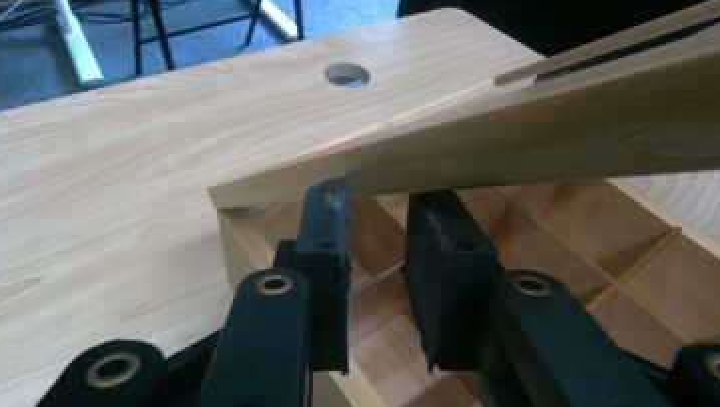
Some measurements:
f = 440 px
Given the spot at x=536, y=143 and the spot at x=57, y=87, the farther one from the lens is the spot at x=57, y=87.
A string stretched from the spot at x=516, y=277 to the spot at x=305, y=57 would measure 455 millimetres.
The spot at x=139, y=297 sits 265 millimetres from the camera.
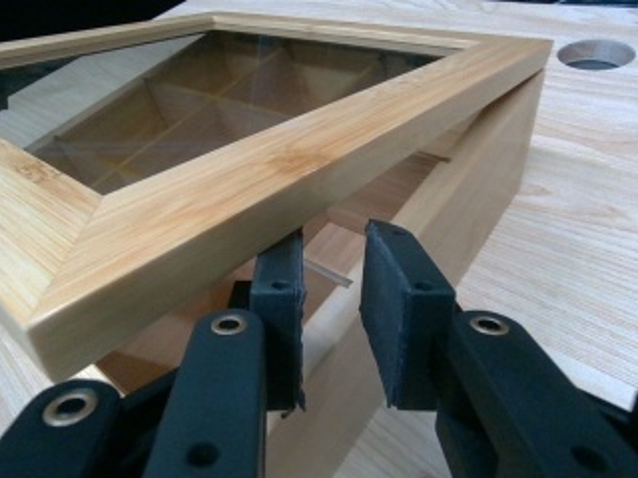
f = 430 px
Given the spot at x=549, y=80 and the spot at x=88, y=202, the farther one from the lens is the spot at x=549, y=80.
A string stretched from the spot at x=549, y=80 to the spot at x=296, y=234 would measure 319 millimetres.
The spot at x=395, y=367 sits 78 millimetres from the camera.
